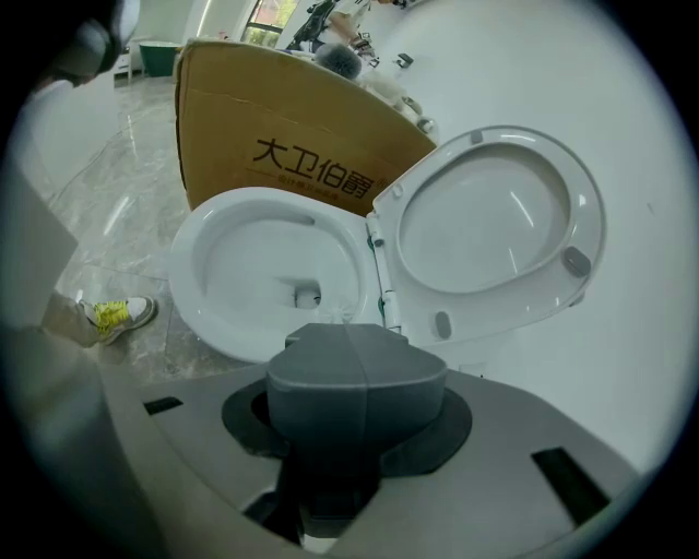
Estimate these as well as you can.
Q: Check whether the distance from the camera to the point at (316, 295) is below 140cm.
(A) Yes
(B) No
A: (A)
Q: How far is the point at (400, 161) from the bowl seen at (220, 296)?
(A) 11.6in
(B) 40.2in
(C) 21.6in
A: (C)
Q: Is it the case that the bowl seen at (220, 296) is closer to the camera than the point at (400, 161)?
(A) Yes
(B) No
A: (A)
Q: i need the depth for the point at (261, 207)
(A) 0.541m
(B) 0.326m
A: (B)
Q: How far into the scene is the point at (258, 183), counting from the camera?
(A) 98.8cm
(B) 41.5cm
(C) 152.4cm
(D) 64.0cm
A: (B)
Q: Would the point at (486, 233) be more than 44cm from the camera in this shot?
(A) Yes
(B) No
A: (B)
